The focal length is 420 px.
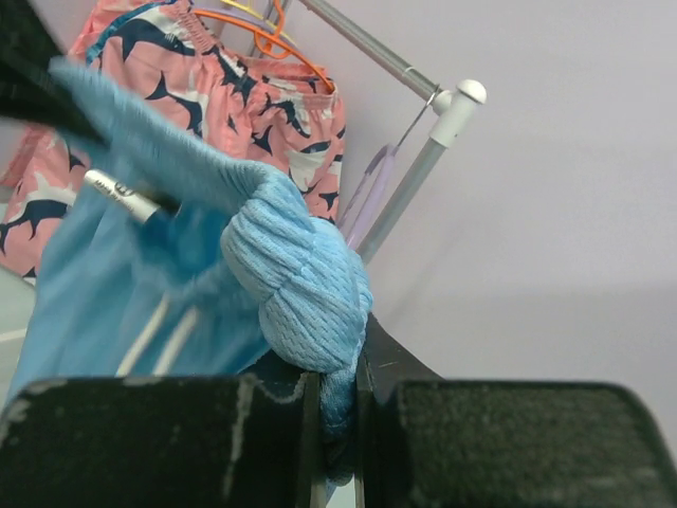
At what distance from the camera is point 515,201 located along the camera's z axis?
2.147 feet

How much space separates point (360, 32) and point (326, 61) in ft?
1.156

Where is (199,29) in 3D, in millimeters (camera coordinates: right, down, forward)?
(-195, -308, 555)

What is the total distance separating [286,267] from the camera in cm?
9.1

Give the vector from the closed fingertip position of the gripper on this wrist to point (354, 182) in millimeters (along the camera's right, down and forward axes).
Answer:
(24, -160, 655)

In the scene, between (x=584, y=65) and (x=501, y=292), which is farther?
(x=501, y=292)

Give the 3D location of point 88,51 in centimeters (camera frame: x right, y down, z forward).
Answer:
(-36.4, -29.3, 58.5)

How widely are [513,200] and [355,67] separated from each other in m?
0.381

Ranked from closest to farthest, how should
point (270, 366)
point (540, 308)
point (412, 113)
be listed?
point (270, 366)
point (540, 308)
point (412, 113)

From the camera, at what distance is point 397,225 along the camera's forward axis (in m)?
0.783

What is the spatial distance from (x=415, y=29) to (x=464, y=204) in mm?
317

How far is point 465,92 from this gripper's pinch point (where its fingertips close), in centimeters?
30.1

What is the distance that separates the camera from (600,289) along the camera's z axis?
60.0 cm

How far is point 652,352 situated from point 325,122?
599mm

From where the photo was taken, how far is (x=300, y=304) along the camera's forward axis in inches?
3.51

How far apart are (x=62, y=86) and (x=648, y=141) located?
2.141 feet

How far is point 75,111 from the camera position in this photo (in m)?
0.238

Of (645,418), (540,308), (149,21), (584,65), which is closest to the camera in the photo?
(645,418)

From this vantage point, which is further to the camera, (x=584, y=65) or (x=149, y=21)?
(x=584, y=65)

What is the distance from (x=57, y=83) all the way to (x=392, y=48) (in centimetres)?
63.1

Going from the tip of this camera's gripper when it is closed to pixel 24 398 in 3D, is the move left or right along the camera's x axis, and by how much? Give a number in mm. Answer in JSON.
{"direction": "left", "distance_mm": 25}

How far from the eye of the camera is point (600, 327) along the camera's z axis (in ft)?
1.990

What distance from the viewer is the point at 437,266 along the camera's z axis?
746 mm

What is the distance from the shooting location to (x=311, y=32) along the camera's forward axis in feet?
2.691

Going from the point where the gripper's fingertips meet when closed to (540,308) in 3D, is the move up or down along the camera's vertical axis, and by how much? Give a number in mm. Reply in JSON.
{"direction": "down", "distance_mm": 65}

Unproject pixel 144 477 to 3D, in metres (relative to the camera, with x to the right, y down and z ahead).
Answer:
(-0.015, 0.016, 0.030)

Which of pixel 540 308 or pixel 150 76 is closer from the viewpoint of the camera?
pixel 150 76
